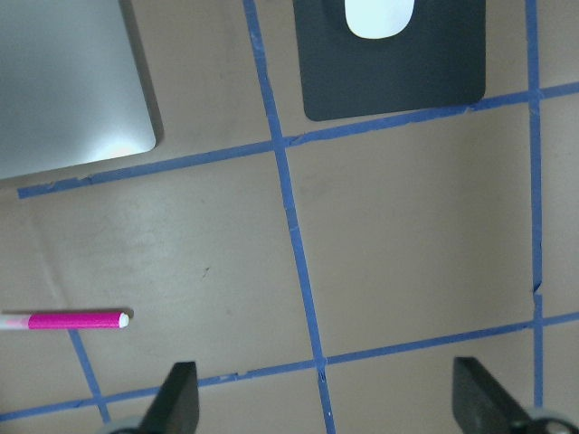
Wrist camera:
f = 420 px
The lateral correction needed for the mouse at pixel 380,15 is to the right.
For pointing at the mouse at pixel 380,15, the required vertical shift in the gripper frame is up.
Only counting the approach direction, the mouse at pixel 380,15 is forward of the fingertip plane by 0.213 meters.
